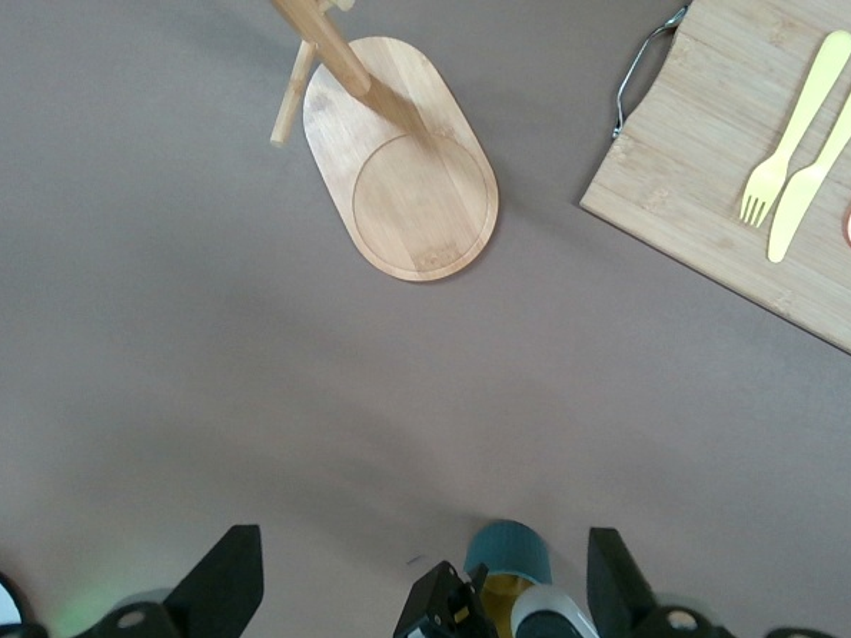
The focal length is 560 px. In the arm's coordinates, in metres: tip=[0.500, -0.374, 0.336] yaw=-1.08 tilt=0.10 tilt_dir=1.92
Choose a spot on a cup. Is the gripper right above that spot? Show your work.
Cup: pixel (507, 550)
Spot straight below the gripper: (487, 389)
Gap right in the picture ≈ 0.017 m
Gap up in the picture ≈ -0.127 m
Picture right, in the arm's axes = (cos(yaw), sin(yaw)) = (cos(-1.08), sin(-1.08)) = (0.471, -0.882)
Picture up, in the arm's axes = (-sin(yaw), cos(yaw)) = (0.882, 0.471)
Move = gap right * picture right + gap up * picture up = 0.017 * (0.471, -0.882) + (-0.127) * (0.882, 0.471) = (-0.104, -0.075) m
Goal = tip + move = (0.500, -0.374) + (-0.104, -0.075) = (0.396, -0.449) m
Length of the move = sqrt((-0.104)^2 + (-0.075)^2) = 0.128 m
Lined up (within 0.02 m)? 0.128 >= 0.02, so no
